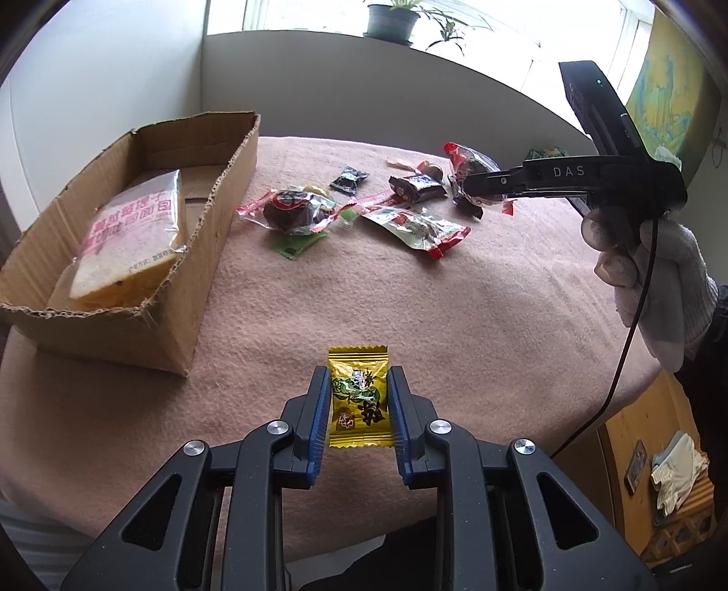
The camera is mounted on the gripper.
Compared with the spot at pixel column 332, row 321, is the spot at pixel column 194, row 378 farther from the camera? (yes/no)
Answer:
No.
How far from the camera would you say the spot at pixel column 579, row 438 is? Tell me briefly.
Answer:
Roughly 0.140 meters from the viewpoint.
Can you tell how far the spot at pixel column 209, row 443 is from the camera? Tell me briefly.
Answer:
Looks like 0.109 meters.
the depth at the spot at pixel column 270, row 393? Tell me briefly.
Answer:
0.133 meters from the camera.
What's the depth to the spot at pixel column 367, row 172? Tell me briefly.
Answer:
About 0.301 meters from the camera.
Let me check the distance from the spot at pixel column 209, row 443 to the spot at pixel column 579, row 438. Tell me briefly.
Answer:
0.241 meters or so.
